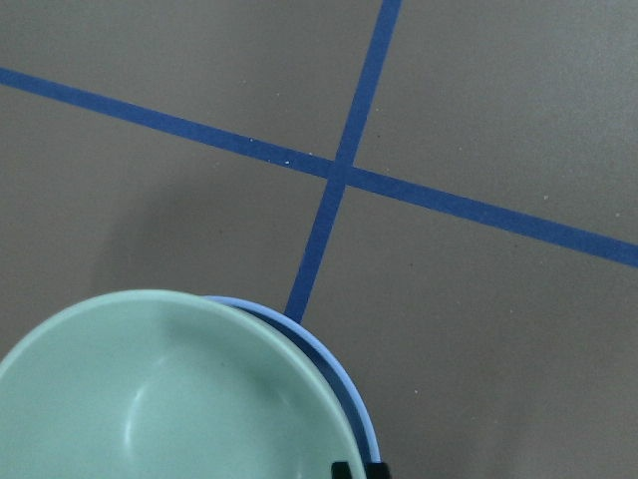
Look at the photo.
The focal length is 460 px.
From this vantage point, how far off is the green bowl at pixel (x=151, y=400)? about 19.7 cm
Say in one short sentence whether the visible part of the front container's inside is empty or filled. The visible part of its inside is empty.
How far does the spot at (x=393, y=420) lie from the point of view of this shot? about 21.9 cm
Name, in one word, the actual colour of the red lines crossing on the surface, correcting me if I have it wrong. Blue
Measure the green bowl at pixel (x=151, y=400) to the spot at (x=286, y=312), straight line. about 7.3 cm
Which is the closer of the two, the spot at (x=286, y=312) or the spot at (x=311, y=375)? the spot at (x=311, y=375)
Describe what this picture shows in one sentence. A pale mint-green bowl-like container sits over a blue one on a grey surface crossed by two blue lines.
